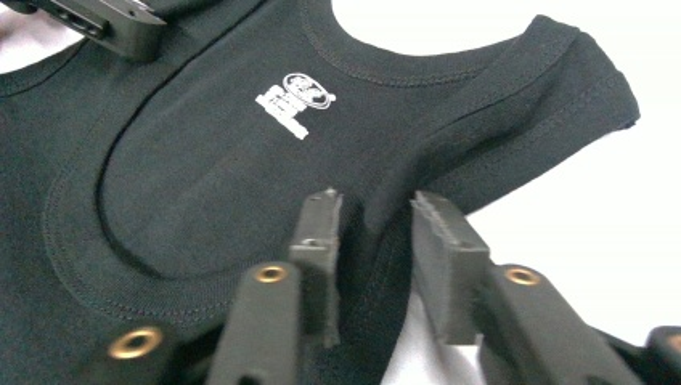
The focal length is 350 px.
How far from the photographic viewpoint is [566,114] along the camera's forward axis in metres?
0.093

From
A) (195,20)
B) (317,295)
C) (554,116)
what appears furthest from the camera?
(195,20)

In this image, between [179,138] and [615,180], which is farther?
[179,138]

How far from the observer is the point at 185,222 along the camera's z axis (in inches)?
4.14

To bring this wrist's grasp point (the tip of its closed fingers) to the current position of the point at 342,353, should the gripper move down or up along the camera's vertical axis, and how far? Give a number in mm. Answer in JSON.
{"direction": "down", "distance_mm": 31}

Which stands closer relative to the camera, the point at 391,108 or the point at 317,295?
the point at 317,295

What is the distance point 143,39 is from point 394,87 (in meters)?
0.110

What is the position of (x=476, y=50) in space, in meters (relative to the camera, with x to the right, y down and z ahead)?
(0.044, -0.046, 0.114)

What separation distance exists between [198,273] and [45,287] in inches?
1.76

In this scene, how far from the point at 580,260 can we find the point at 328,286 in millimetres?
79

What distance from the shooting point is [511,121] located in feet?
0.307

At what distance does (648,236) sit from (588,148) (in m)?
0.036

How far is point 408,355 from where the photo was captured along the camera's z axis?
80mm

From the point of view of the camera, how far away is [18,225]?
117 millimetres

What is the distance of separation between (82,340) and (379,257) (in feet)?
0.264

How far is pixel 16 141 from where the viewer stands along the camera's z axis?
15.0 cm

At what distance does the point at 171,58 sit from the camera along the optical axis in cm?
16.1

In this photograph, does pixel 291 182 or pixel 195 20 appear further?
pixel 195 20

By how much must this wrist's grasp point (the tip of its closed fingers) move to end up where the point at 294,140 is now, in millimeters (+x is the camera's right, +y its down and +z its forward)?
(-24, -24, 4)

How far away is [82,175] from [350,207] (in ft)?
0.344

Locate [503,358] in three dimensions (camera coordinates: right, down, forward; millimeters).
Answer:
(27, 27, 57)

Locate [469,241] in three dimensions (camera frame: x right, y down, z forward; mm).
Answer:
(26, 10, 69)

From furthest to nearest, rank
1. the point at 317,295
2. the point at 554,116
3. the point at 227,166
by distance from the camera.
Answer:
the point at 227,166 → the point at 554,116 → the point at 317,295

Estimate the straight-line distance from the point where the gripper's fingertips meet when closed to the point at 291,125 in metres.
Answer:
0.040

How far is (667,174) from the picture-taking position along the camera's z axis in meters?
0.107

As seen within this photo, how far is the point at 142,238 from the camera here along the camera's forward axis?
10.7cm

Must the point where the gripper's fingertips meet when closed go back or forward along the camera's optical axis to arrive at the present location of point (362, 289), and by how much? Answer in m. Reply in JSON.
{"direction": "back", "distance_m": 0.028}
